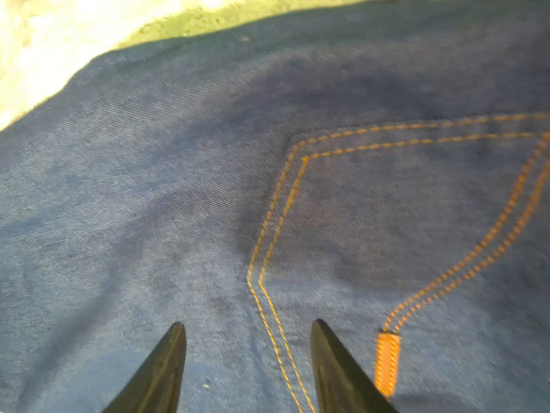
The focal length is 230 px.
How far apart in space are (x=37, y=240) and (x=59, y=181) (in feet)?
0.18

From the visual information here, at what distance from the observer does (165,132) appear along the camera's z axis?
9.6 cm

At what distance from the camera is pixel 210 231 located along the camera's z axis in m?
0.12

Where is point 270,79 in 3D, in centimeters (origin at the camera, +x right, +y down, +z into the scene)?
(-0.2, -4.6, 8.8)

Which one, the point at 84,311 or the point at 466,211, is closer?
the point at 466,211

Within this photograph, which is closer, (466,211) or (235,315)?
(466,211)

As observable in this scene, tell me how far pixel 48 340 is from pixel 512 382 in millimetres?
264

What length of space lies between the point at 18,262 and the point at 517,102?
0.903 ft

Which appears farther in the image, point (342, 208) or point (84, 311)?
point (84, 311)

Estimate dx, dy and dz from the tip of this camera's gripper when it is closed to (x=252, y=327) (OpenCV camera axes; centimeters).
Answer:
(0.0, 1.5, 3.6)

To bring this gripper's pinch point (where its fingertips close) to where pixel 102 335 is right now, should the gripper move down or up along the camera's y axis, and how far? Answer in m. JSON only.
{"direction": "down", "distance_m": 0.028}

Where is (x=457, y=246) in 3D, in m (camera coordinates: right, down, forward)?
(0.076, 0.016, 0.109)

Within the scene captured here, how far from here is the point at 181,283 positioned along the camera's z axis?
5.06 inches

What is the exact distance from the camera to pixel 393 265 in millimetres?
115

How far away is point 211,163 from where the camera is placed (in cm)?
10.9

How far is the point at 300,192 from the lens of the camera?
11.4 cm

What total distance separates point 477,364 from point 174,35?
209 mm

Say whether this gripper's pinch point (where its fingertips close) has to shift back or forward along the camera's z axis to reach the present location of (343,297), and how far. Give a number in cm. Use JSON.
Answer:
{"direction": "forward", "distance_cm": 2.7}

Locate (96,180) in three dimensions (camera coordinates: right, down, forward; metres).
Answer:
(-0.094, -0.013, 0.111)

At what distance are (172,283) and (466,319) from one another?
0.14 metres

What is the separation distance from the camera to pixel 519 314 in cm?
10.6

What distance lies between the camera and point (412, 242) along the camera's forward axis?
112 millimetres

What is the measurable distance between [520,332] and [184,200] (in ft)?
0.51

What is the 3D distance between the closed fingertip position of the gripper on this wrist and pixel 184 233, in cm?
5.8

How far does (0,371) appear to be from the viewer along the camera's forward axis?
16.6cm
